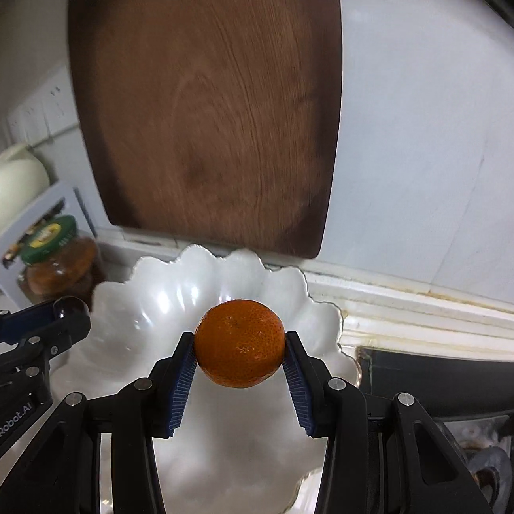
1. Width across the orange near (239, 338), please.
Probably around 40 mm.
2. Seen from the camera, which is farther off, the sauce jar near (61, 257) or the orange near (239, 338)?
It would be the sauce jar.
